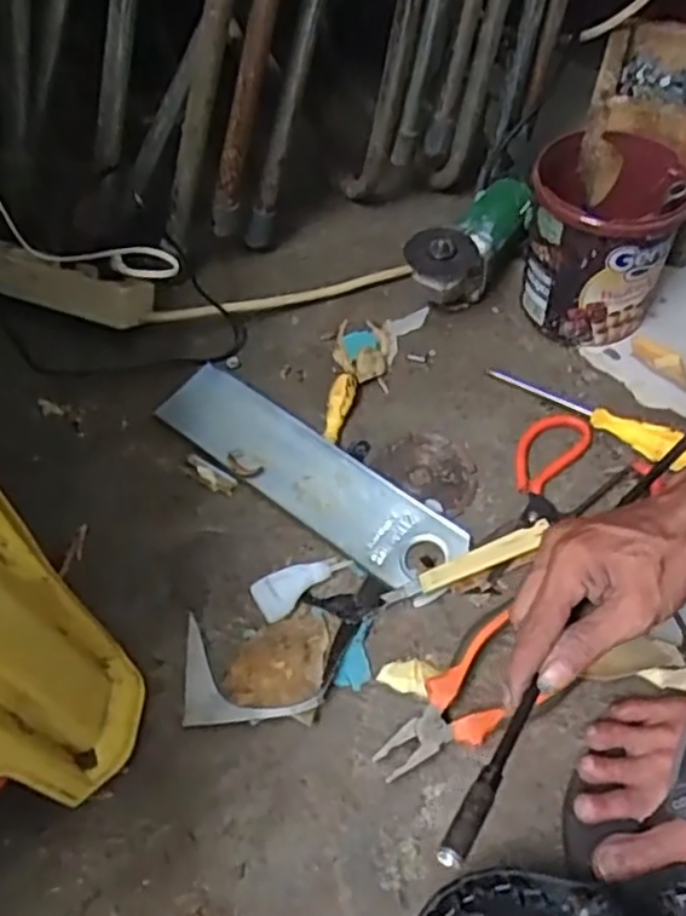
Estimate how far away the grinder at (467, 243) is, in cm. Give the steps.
Edge pixels: (411, 275), (532, 195)
Actual size ≈ 15.1 cm
Size in pixels = sqrt((532 - 411)^2 + (275 - 195)^2) = 145 px
Focal length ≈ 790 px
Distance from the camera = focal length * actual size / size in pixels = 790 * 15.1 / 145 = 82.3 cm
